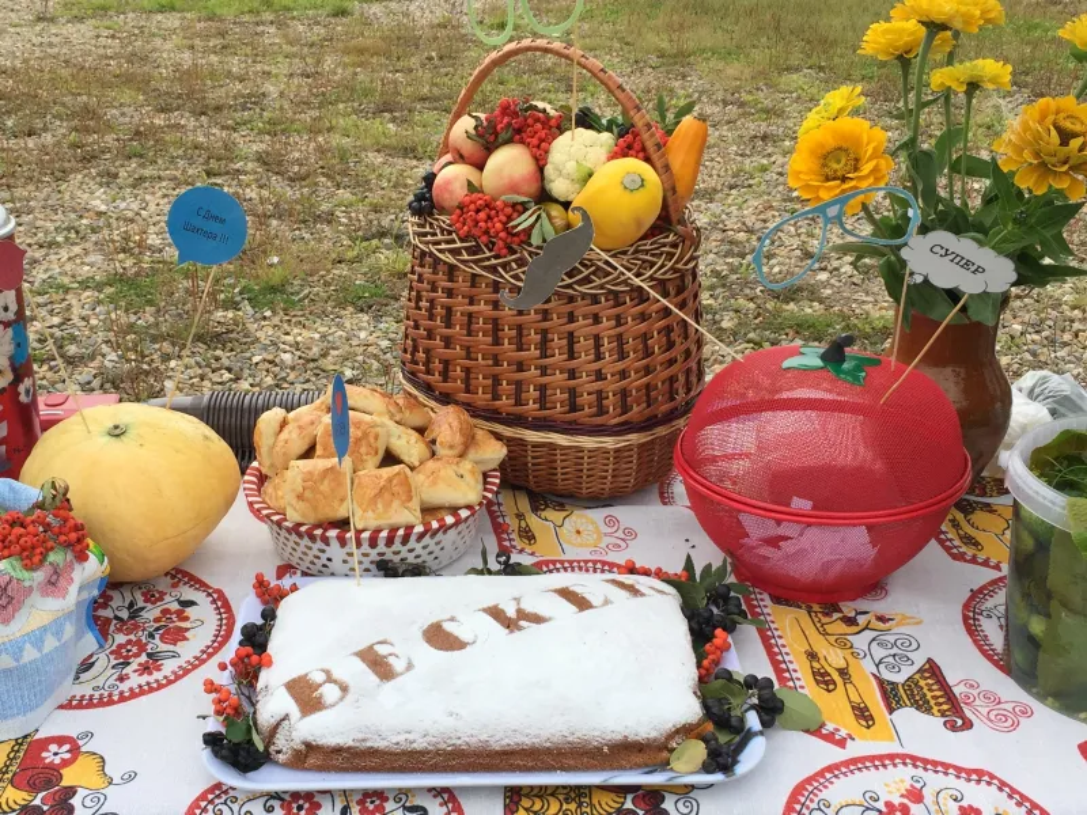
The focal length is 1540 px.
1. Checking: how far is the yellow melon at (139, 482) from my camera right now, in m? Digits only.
1.335
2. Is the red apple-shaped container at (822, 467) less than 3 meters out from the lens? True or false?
True
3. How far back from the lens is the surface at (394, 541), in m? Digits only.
1.364
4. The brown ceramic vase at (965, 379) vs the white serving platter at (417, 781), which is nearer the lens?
white serving platter
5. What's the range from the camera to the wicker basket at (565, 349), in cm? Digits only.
146.8
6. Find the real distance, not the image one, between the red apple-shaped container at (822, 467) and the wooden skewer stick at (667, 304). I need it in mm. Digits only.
207
